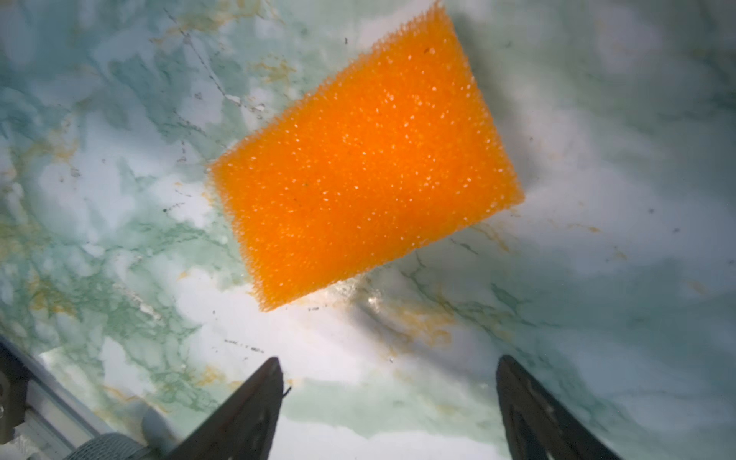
What's the z-distance of the surface at (184, 220) from the camera?
Answer:
15.0 centimeters.
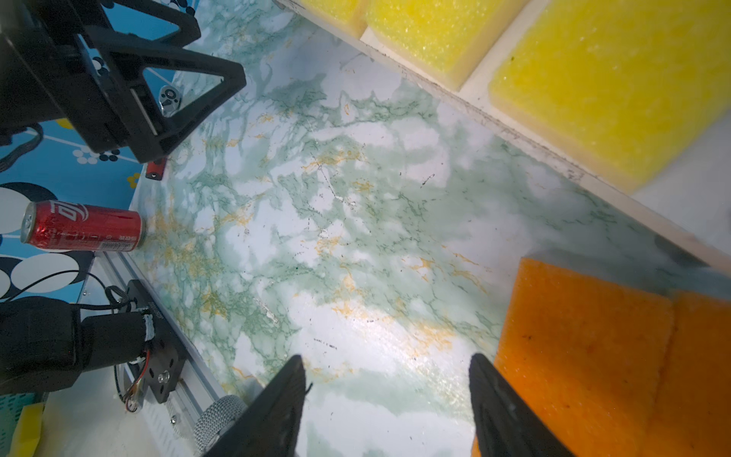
What's the z-distance of the surface at (622, 27) from the camera?
Answer:
8.8 centimeters.
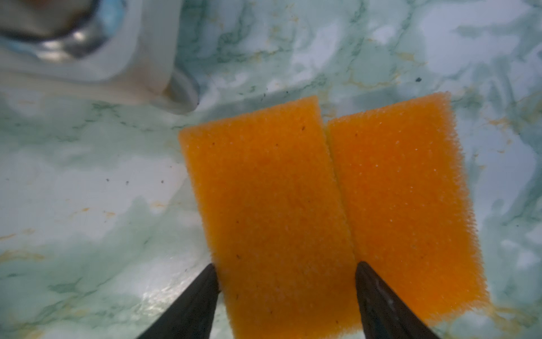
What's the z-distance of the surface at (242, 104) from the camera?
Answer:
10.9 centimeters.
